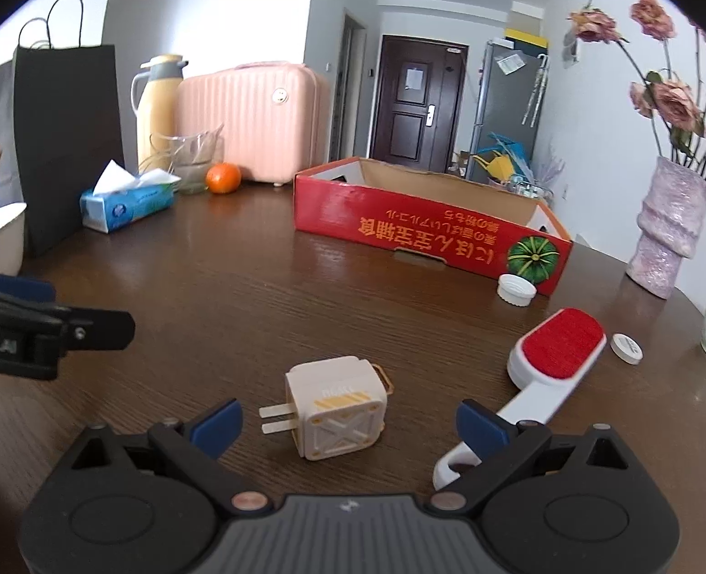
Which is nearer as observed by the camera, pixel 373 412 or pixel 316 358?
pixel 373 412

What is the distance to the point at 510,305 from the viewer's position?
1.023 feet

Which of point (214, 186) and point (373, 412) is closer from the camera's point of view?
point (373, 412)

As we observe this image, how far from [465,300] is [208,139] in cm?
53.8

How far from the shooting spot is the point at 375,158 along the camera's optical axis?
4638mm

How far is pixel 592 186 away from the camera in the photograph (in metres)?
1.20

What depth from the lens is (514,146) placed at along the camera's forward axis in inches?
86.33

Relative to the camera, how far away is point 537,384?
186mm

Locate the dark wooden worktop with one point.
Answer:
(259,312)

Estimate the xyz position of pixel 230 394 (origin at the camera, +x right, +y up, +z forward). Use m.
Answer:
(-0.073, -0.062, 0.185)

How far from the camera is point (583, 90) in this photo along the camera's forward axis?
52.17 inches

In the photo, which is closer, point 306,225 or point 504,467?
point 504,467

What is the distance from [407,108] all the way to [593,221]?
3732 mm

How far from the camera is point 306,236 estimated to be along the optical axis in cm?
40.4

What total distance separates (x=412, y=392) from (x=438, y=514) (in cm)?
15.5

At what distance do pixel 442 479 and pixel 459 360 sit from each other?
0.12 m

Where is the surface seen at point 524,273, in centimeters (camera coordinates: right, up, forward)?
(18.8, 1.9, 33.8)

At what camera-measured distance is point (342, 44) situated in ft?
9.72
